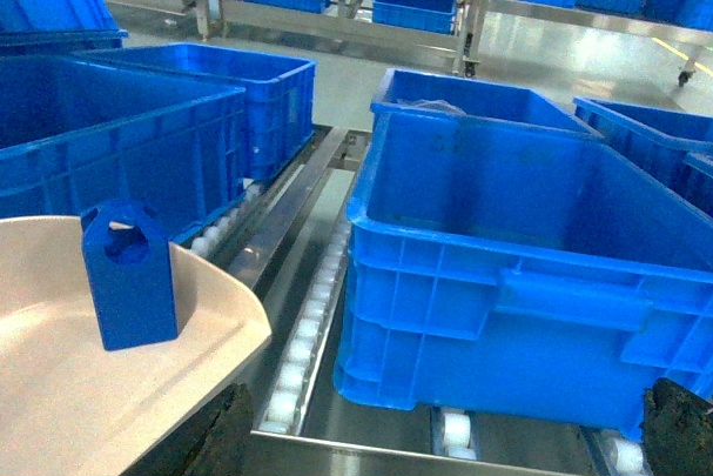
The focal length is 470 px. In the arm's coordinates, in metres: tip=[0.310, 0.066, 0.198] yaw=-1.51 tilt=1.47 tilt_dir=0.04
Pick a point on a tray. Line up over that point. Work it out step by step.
Tray: at (85, 410)
Where the gripper would land: below the picture
Error right in the picture ≈ -0.157 m
Error up in the picture ≈ 0.103 m
Picture right, in the arm's axes = (cos(yaw), sin(yaw)) = (cos(-1.51), sin(-1.51)) = (0.061, -0.998)
Picture up, in the arm's axes = (-sin(yaw), cos(yaw)) = (0.998, 0.061)
Move = error right · picture right + error up · picture up = -0.157 · (0.061, -0.998) + 0.103 · (0.998, 0.061) = (0.093, 0.163) m
Target = tip + move = (0.310, 0.066) + (0.093, 0.163) = (0.403, 0.229) m
Length of the move = √(0.093² + 0.163²) = 0.188 m
Lined up before the move (within 0.02 m)? 0.188 ≥ 0.02, so no
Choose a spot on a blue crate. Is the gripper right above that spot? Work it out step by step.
Blue crate: at (531, 279)
Where the gripper would land: below the picture
Error right in the picture ≈ 0.102 m
Error up in the picture ≈ 0.191 m
Picture right, in the arm's axes = (cos(yaw), sin(yaw)) = (cos(-1.51), sin(-1.51)) = (0.061, -0.998)
Picture up, in the arm's axes = (-sin(yaw), cos(yaw)) = (0.998, 0.061)
Move = error right · picture right + error up · picture up = 0.102 · (0.061, -0.998) + 0.191 · (0.998, 0.061) = (0.197, -0.090) m
Target = tip + move = (0.310, 0.066) + (0.197, -0.090) = (0.507, -0.024) m
Length of the move = √(0.197² + (-0.090)²) = 0.217 m
Lined up (within 0.02 m)? 0.217 ≥ 0.02, so no
